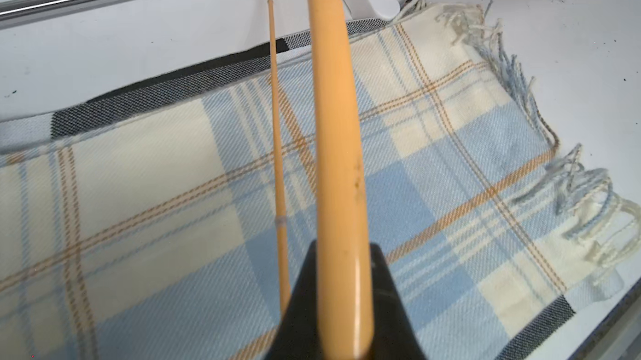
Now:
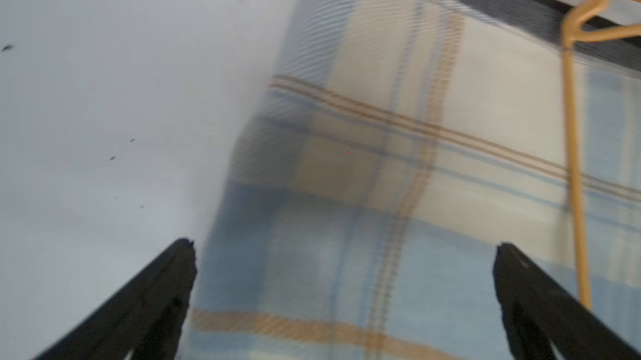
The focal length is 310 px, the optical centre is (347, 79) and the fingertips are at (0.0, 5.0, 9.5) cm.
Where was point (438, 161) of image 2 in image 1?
[85, 269]
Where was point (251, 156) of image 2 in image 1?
out of view
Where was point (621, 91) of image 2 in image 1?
[231, 99]
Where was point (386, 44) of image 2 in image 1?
out of view
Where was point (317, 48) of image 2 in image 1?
out of view
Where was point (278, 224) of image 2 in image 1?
out of view
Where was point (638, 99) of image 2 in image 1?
[243, 96]
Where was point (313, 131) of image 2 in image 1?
out of view
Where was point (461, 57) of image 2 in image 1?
[80, 177]
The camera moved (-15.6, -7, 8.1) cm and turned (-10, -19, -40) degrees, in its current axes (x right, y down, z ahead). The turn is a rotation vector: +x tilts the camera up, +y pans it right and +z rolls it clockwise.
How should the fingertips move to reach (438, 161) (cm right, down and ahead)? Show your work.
Match in image 1: (85, 269)
Lens distortion: small
Without the rotation = (85, 269) rotated by (10, 19, 40) degrees = (200, 46)
Shift in x = 200 - 438 = -238 px
Pixels from centre = 200 - 347 = -147 px
Depth = (focal length · move right - pixels from centre · move ahead) / shift = (310 · (-15.6) - (-147) · 8.1) / (-238) = (-4836 - (-1190.7)) / (-238) = -3645.3 / (-238) = 15.3 cm
Right of the camera ≈ 4.5 cm
Down from the camera ≈ 3.8 cm
Offset = (right, down, depth) - fingertips = (4.5, 3.8, 15.3) - (0.0, 5.0, 9.5) = (4.5, -1.2, 5.8) cm
Between the fingers? no
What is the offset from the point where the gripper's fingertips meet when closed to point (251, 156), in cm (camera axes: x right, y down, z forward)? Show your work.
Match in image 1: out of view, so can't triangulate
Estimated depth ≈ 14.2 cm
Right of the camera ≈ -4.4 cm
Down from the camera ≈ 3.3 cm
Offset = (right, down, depth) - fingertips = (-4.4, 3.3, 14.2) - (0.0, 5.0, 9.5) = (-4.4, -1.7, 4.7) cm
Between the fingers? no
